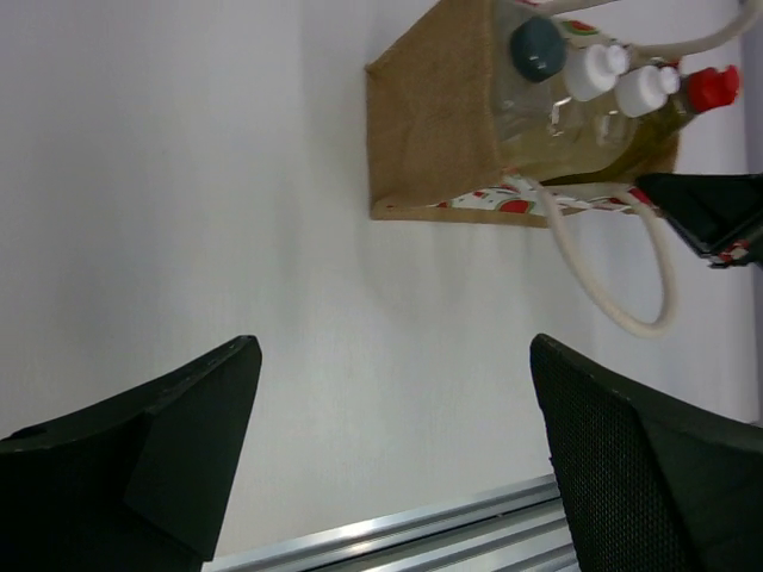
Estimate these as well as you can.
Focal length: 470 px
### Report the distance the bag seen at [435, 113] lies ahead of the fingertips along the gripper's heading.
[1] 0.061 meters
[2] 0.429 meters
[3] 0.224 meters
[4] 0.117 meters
[3]

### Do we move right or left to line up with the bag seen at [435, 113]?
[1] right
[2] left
[1]

